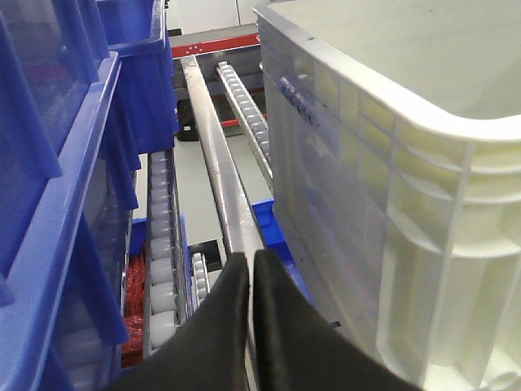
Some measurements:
Do the fingers need to come up or go down in the wrist cam's view to aim at the white bin?
up

Tool tip moves 0.098 metres along its heading. Still short of the white bin afterwards? True or false?
false

Does the white bin lie left or right of the jaws?
right

